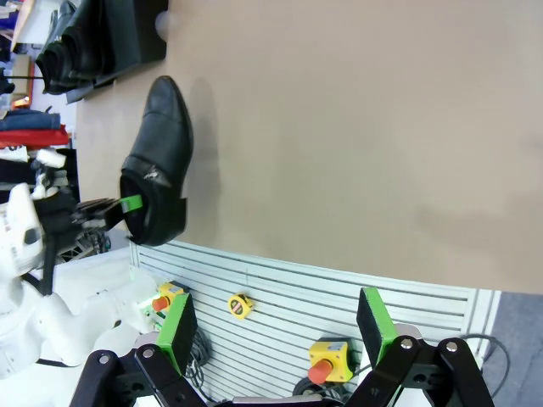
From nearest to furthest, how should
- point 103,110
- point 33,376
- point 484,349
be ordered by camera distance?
point 484,349 < point 103,110 < point 33,376

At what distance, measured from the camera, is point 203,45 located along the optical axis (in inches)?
19.54

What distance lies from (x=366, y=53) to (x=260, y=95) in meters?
0.171

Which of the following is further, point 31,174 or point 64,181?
point 64,181

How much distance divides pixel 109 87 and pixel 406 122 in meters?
0.727

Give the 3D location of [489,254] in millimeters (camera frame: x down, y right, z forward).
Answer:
(55, 261, 302)

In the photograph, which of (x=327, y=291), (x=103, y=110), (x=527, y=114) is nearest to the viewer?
(x=527, y=114)

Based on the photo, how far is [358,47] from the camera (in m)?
0.352

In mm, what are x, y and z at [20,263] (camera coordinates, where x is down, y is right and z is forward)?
(74, -342, 315)

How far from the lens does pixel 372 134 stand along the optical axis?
36.6 cm

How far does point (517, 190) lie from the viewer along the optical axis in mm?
273

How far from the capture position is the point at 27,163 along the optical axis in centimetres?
129.5

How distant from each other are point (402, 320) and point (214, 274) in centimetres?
47.0

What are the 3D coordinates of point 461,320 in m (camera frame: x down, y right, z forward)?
(0.195, 0.332, 0.444)

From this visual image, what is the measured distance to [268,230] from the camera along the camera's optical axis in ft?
1.570

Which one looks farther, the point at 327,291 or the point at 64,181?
the point at 64,181

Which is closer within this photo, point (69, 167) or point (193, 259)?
point (193, 259)

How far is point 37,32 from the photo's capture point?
2107mm

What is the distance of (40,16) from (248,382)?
12.034 ft

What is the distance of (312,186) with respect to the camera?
42.5 cm

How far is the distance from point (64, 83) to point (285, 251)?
0.654 metres

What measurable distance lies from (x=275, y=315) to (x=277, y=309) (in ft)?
0.054

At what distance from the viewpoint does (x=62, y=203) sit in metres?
0.367
